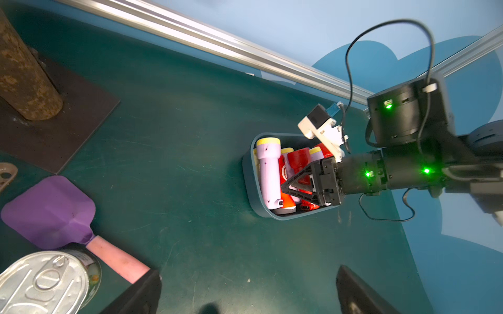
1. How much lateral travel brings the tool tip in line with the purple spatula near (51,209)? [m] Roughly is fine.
left 0.24 metres
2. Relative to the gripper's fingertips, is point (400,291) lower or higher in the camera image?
lower
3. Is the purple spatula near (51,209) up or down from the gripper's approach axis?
down
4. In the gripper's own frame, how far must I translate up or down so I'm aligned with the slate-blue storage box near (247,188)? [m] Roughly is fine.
down 0.11 metres
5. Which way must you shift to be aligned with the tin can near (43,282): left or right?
left
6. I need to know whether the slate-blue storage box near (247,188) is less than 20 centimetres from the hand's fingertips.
nope
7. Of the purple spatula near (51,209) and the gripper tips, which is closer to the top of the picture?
the purple spatula near (51,209)
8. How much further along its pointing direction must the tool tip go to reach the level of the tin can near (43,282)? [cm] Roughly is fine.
4 centimetres
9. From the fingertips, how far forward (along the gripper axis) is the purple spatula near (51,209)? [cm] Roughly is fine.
11 centimetres
